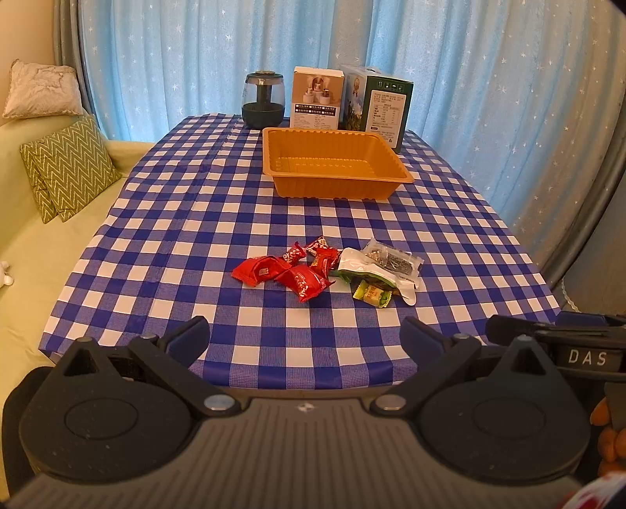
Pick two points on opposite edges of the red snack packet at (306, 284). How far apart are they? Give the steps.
Physical size ≈ 4.8 cm
Edge pixels: (289, 268), (318, 294)
Size in the image = √((318 - 289)² + (294 - 268)²) = 39 px
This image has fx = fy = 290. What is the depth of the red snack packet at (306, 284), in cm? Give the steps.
Distance from the camera = focal length × physical size / size in the image = 290 × 4.8 / 39 = 35.7 cm
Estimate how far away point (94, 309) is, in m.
0.309
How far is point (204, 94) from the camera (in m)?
1.059
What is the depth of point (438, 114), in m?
0.948
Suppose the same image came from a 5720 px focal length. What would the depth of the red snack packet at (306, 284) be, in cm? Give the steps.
Distance from the camera = focal length × physical size / size in the image = 5720 × 4.8 / 39 = 704.0 cm
